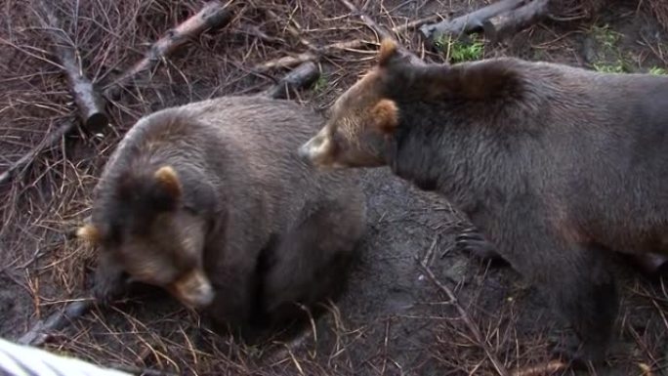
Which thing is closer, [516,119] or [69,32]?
[516,119]

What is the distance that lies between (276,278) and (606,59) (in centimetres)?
306

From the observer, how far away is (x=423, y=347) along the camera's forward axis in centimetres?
574

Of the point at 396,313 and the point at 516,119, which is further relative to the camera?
the point at 396,313

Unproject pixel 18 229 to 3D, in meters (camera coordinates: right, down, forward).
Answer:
(-2.11, 0.28, 6.39)

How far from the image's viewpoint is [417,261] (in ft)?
20.1

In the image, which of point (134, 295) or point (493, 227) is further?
point (134, 295)

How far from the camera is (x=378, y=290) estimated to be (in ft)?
20.0

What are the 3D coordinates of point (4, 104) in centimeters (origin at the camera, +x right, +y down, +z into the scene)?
(-234, -60, 678)

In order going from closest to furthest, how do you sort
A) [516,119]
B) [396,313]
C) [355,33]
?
1. [516,119]
2. [396,313]
3. [355,33]

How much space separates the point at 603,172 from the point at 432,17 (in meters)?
2.87

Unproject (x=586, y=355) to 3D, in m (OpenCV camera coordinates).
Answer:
(1.42, 0.95, 5.39)

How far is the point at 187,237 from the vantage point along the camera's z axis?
15.6ft

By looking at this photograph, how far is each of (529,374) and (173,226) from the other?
7.33 feet

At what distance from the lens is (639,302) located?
19.0ft

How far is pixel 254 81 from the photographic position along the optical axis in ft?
22.9

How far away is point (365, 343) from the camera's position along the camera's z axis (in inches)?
229

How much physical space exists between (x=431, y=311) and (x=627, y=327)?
1.17m

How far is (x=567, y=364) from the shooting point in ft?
18.0

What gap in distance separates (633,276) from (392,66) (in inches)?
83.8

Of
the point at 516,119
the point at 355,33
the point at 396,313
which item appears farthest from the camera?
the point at 355,33

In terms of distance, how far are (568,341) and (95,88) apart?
11.8 ft

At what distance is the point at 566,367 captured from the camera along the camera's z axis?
5488 mm
